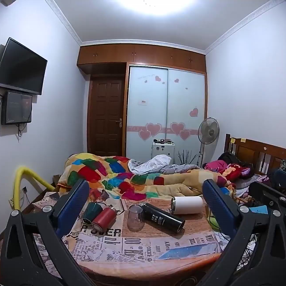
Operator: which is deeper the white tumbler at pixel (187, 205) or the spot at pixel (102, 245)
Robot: the white tumbler at pixel (187, 205)
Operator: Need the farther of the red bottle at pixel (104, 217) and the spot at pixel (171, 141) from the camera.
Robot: the spot at pixel (171, 141)
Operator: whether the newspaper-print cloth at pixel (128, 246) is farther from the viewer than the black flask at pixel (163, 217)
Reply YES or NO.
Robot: NO
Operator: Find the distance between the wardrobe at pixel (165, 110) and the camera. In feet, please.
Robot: 7.8 feet
